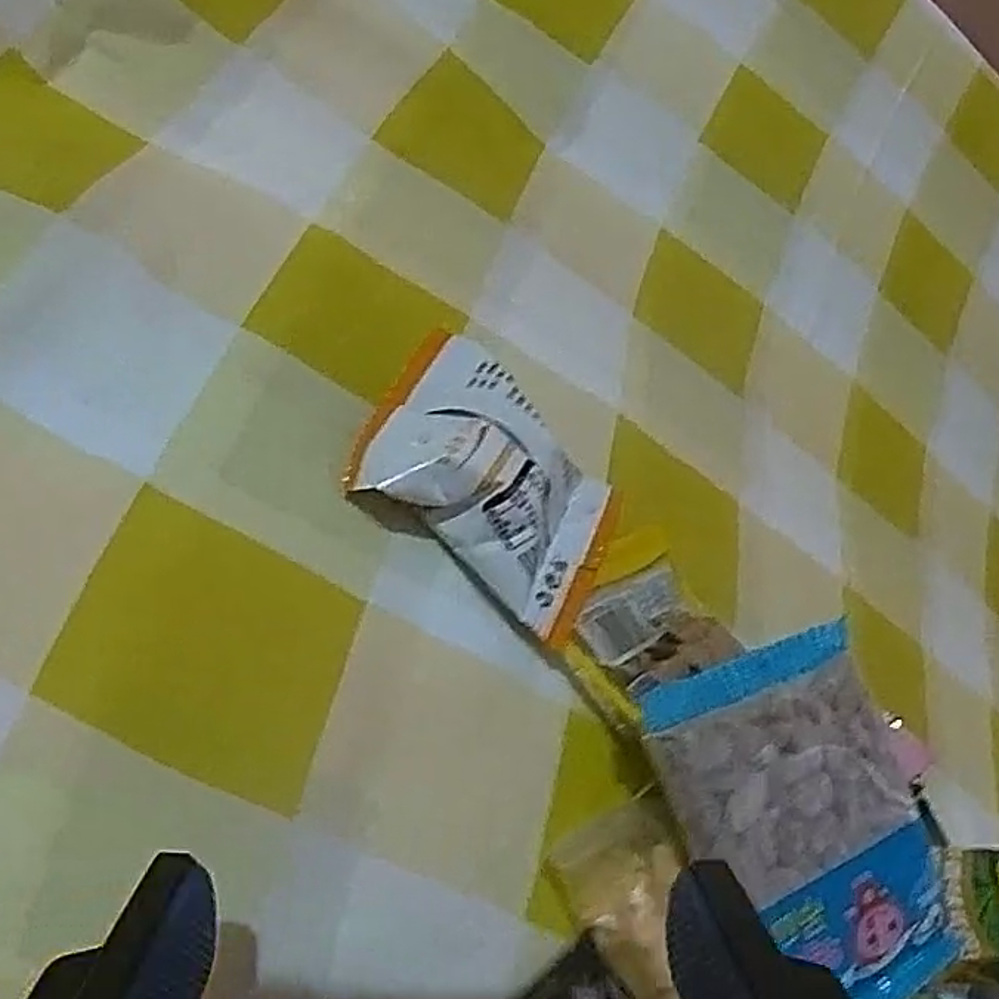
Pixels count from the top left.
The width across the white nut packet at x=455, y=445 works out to 4 centimetres.
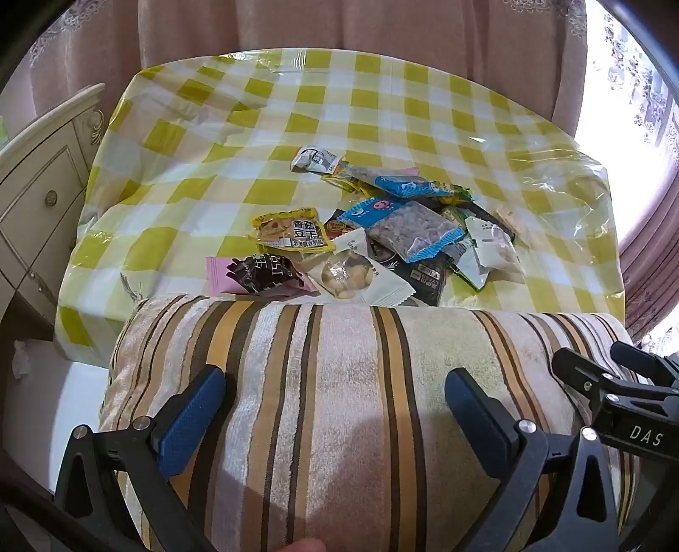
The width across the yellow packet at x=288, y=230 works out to 6 centimetres.
